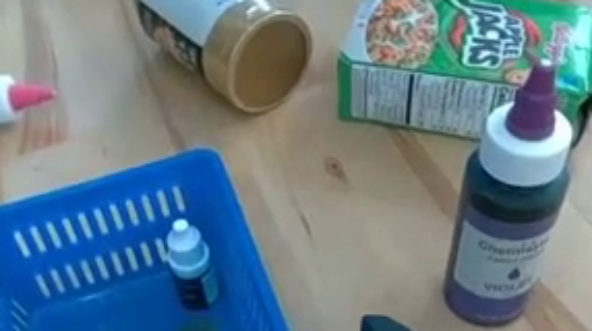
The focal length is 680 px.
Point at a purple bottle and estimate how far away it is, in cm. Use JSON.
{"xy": [514, 193], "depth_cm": 22.5}
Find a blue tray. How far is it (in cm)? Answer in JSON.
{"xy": [67, 305], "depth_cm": 31.2}
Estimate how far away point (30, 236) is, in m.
0.287
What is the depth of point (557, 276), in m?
0.293
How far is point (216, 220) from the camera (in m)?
0.283
